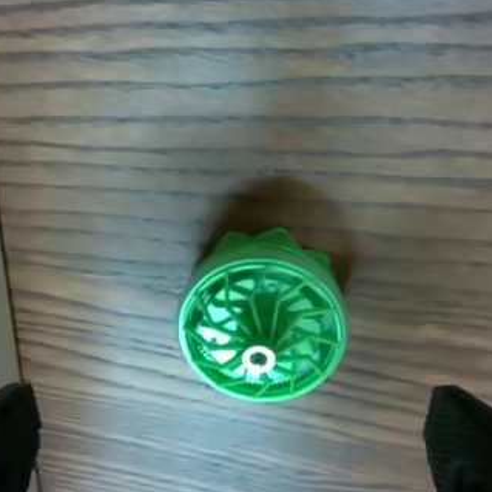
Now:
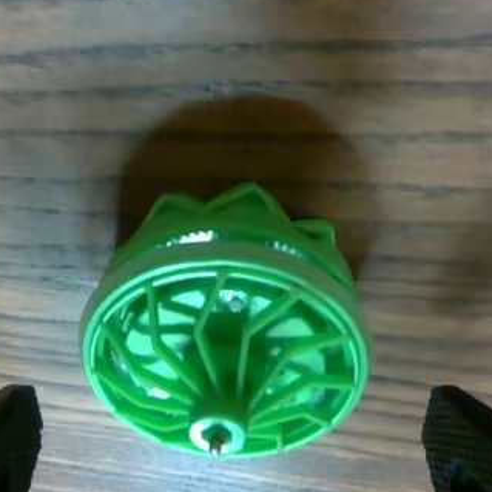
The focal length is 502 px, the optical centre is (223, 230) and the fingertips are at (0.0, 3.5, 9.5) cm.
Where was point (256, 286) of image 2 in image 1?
[283, 277]
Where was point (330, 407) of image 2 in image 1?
[323, 362]
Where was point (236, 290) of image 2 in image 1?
[272, 280]
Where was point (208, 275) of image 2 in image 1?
[259, 267]
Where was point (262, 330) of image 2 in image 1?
[286, 303]
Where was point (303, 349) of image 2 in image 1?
[307, 315]
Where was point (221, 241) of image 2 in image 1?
[265, 250]
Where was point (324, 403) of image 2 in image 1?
[319, 358]
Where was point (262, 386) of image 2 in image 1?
[284, 335]
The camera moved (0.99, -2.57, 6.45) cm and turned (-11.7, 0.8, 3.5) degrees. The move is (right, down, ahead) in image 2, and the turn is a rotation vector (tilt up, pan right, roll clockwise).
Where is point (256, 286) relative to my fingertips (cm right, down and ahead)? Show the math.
Same point in image 1: (283, 277)
Lens distortion: small
Corrected for the turn = (283, 277) rotated by (11.7, -0.8, -3.5) degrees = (276, 171)
Parallax in y = 171 - 286 = -115 px
Pixels from centre = 171 - 230 = -59 px
Depth = (focal length × move down - pixels from centre × move ahead) / parallax = (502 × (-2.57) - (-59) × 6.45) / (-115) = (-1290.14 - (-380.55)) / (-115) = -909.59 / (-115) = 7.9 cm
Right of the camera = (x - centre x) × depth / focal length = (256 - 223) × 7.9 / 502 = 0.5 cm
Down from the camera = (y - centre y) × depth / focal length = (286 - 230) × 7.9 / 502 = 0.9 cm
From the fingertips = (right, down, depth) - fingertips = (0.5, 0.9, 7.9) - (0.0, 3.5, 9.5) = (0.5, -2.6, -1.6) cm
If I closed now, would that point be between the fingertips? no
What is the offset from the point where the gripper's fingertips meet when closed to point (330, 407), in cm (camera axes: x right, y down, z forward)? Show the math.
Same point in image 1: (323, 362)
Lens distortion: small
Corrected for the turn = (323, 362) rotated by (11.7, -0.8, -3.5) degrees = (317, 251)
Parallax in y = 251 - 407 = -156 px
Pixels from centre = 251 - 230 = 21 px
Depth = (focal length × move down - pixels from centre × move ahead) / parallax = (502 × (-2.57) - 21 × 6.45) / (-156) = (-1290.14 - 135.45) / (-156) = -1425.59 / (-156) = 9.1 cm
Right of the camera = (x - centre x) × depth / focal length = (330 - 223) × 9.1 / 502 = 1.9 cm
Down from the camera = (y - centre y) × depth / focal length = (407 - 230) × 9.1 / 502 = 3.2 cm
From the fingertips = (right, down, depth) - fingertips = (1.9, 3.2, 9.1) - (0.0, 3.5, 9.5) = (1.9, -0.3, -0.4) cm
If I closed now, would that point be between the fingertips? yes
